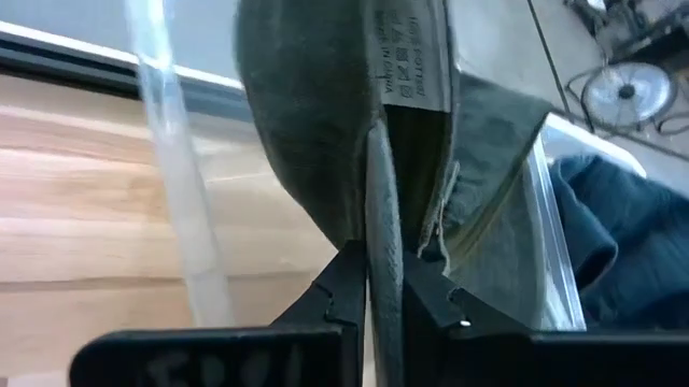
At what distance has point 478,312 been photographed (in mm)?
65

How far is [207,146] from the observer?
0.978 ft

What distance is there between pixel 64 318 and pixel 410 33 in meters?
0.254

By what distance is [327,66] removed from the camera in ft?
0.371

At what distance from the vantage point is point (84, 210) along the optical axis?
237 mm

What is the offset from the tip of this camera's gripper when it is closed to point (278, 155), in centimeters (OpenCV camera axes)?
(-3.6, -3.5, 2.0)

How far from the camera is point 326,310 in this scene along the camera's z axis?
6.4 centimetres

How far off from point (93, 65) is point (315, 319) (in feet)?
1.017

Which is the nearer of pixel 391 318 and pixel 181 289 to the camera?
pixel 391 318

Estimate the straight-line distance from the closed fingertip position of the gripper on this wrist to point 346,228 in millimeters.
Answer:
17

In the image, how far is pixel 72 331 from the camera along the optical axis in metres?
0.212

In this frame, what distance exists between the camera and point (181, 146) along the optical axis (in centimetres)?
28.6

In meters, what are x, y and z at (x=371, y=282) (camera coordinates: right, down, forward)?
(0.006, 0.022, 0.090)

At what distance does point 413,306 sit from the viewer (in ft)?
0.245

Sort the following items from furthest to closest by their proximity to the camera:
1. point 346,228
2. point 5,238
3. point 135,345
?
point 5,238 → point 346,228 → point 135,345

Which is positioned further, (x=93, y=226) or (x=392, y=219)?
(x=93, y=226)

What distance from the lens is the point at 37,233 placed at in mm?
220

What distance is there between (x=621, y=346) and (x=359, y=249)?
66mm

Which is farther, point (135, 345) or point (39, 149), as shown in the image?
point (39, 149)

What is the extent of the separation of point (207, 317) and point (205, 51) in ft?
0.793

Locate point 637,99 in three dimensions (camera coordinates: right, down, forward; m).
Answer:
(1.760, -0.595, 2.087)

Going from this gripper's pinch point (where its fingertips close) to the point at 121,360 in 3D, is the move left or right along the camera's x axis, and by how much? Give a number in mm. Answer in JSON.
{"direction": "left", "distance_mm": 34}

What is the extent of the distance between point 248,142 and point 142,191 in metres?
0.099

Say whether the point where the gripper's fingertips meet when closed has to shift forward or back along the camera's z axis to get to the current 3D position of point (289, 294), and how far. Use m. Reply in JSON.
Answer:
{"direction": "forward", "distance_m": 0.183}

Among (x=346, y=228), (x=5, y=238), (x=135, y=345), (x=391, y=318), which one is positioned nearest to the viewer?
(x=135, y=345)

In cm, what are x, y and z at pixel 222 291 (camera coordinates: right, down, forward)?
(-9.6, 7.3, 26.6)

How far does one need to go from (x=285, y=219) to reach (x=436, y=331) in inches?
10.28
